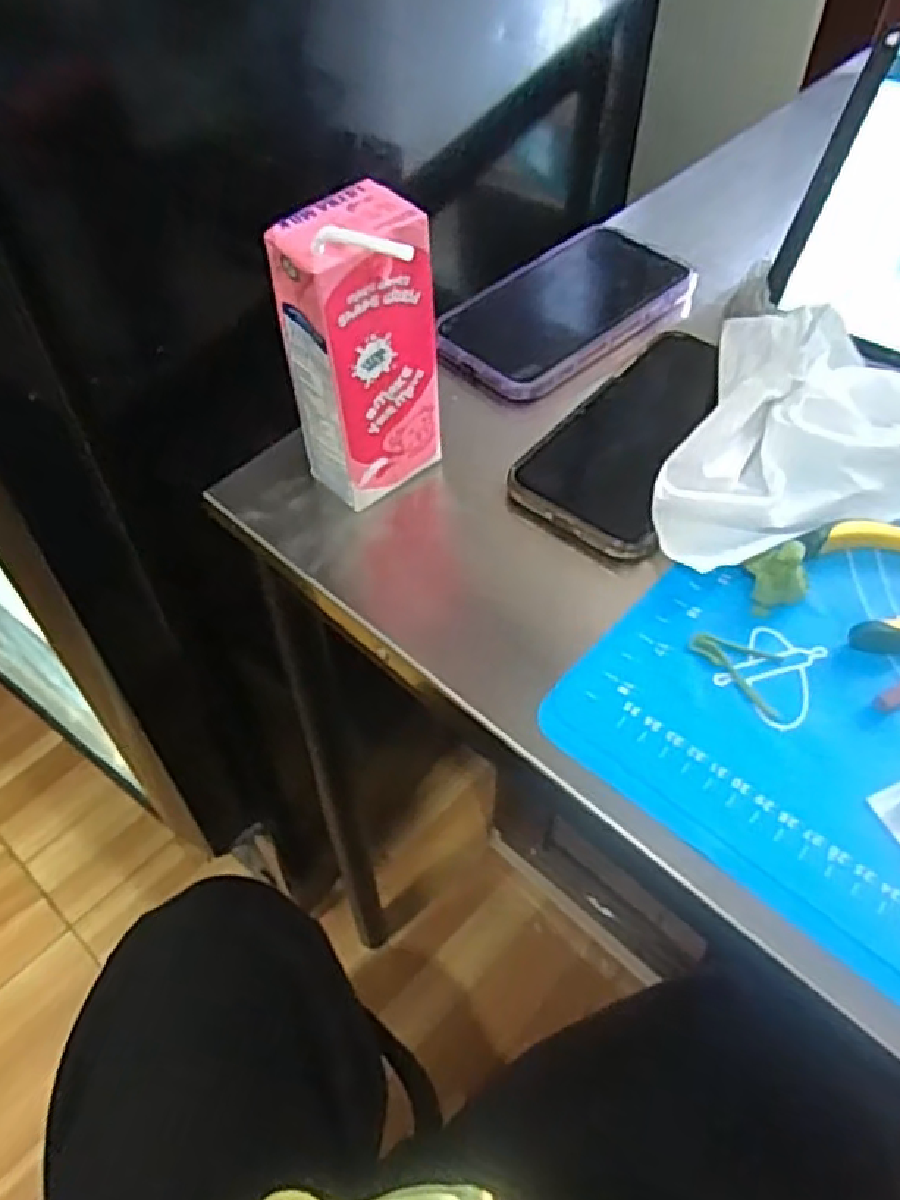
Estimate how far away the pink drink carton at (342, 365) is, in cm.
39.4
